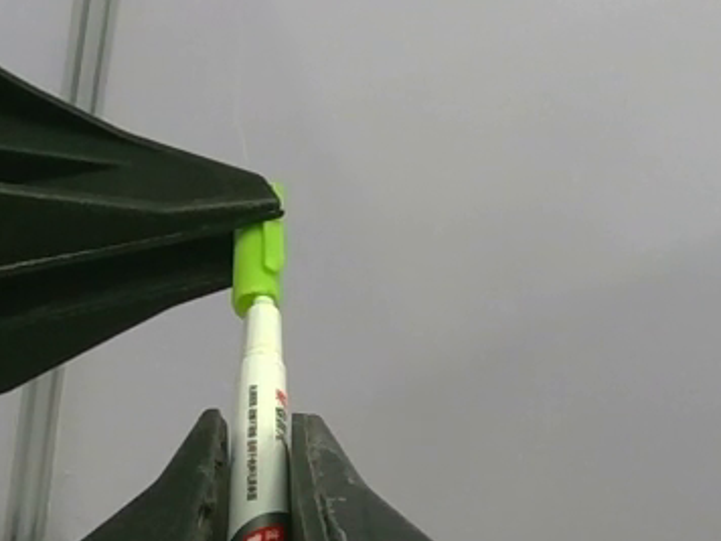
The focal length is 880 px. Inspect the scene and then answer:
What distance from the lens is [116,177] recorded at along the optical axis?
0.642ft

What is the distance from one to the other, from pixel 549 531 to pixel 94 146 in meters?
0.622

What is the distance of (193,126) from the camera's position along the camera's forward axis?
32.82 inches

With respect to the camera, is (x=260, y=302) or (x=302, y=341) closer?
(x=260, y=302)

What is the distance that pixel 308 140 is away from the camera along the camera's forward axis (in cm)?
79.2

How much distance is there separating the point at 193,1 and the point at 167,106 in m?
0.101

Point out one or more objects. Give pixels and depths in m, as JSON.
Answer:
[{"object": "marker", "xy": [260, 408], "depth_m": 0.139}]

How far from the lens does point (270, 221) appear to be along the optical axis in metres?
0.206

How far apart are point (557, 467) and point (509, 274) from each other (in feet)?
0.532

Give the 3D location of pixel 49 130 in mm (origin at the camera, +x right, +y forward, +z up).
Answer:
(-75, 205, 33)

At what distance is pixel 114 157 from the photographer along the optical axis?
0.201 m

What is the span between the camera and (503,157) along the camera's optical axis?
73.3cm

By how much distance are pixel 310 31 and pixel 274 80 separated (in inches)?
2.10

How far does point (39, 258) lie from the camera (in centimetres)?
18.4

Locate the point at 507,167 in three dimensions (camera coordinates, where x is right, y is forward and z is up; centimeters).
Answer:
(11.6, 73.2, 8.3)

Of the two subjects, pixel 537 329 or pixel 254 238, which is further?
pixel 537 329

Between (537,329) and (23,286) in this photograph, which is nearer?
(23,286)

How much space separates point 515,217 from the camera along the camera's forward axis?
2.398 ft
